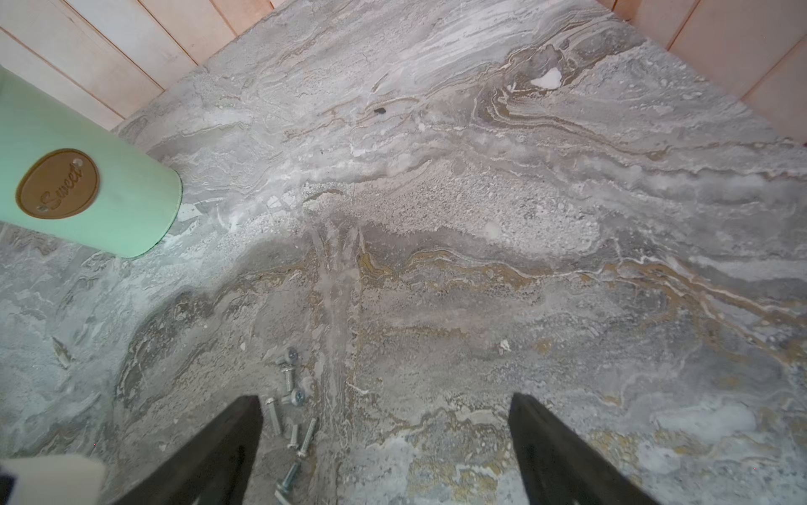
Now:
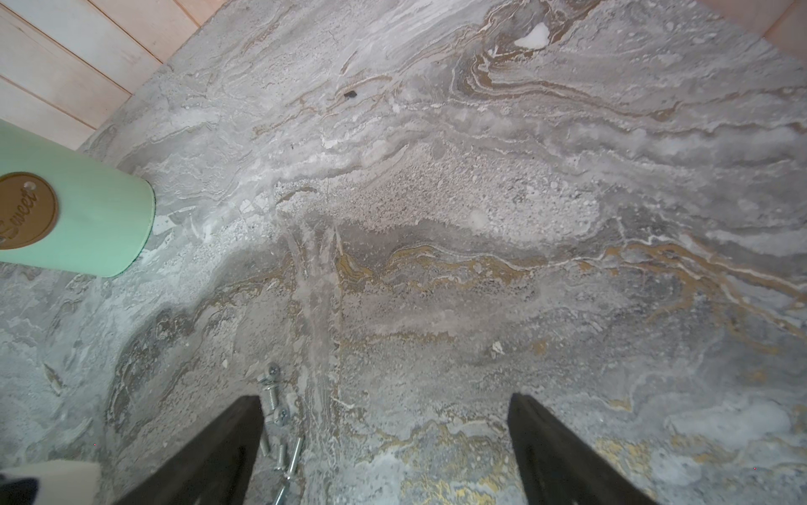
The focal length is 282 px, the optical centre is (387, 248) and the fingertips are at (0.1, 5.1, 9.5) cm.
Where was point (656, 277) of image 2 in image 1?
[646, 291]
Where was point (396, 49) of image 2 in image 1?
[424, 76]
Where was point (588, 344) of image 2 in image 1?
[586, 346]
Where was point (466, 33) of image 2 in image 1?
[488, 69]
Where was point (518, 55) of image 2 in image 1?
[533, 93]
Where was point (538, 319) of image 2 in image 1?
[542, 321]
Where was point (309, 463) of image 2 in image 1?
[321, 443]
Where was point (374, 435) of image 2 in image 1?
[386, 420]
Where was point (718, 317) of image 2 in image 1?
[697, 329]
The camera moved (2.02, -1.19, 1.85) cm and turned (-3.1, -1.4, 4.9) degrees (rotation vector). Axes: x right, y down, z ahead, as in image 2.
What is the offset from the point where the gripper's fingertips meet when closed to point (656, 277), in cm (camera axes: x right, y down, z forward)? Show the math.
Match in image 1: (646, 291)
Lens distortion: small
With the camera's turn undone = (646, 291) rotated by (3.1, 1.4, -4.9) degrees = (660, 253)
Shift in y = 253 - 277 = -24 px
Pixels from centre = 253 - 248 = 5 px
Depth = (focal length * move down - pixels from centre * move ahead) / shift = (282 * (-1.19) - 5 * 1.85) / (-24) = (-335.58 - 9.25) / (-24) = -344.83 / (-24) = 14.4 cm
Right of the camera = (x - centre x) * depth / focal length = (656 - 387) * 14.4 / 282 = 13.7 cm
Down from the camera = (y - centre y) * depth / focal length = (277 - 248) * 14.4 / 282 = 1.5 cm
Offset = (right, down, depth) - fingertips = (13.7, 1.5, 14.4) - (0.1, 5.1, 9.5) = (13.6, -3.6, 4.9) cm
Between the fingers? no
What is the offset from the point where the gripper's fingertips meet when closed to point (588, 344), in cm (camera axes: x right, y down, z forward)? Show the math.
Match in image 1: (586, 346)
Lens distortion: small
With the camera's turn undone = (586, 346) rotated by (3.1, 1.4, -4.9) degrees = (600, 313)
Shift in y = 313 - 344 = -31 px
Pixels from centre = 313 - 248 = 65 px
Depth = (focal length * move down - pixels from centre * move ahead) / shift = (282 * (-1.19) - 65 * 1.85) / (-31) = (-335.58 - 120.25) / (-31) = -455.83 / (-31) = 14.7 cm
Right of the camera ~ 10.5 cm
Down from the camera ~ 4.6 cm
Offset = (right, down, depth) - fingertips = (10.5, 4.6, 14.7) - (0.1, 5.1, 9.5) = (10.4, -0.5, 5.2) cm
Between the fingers? no
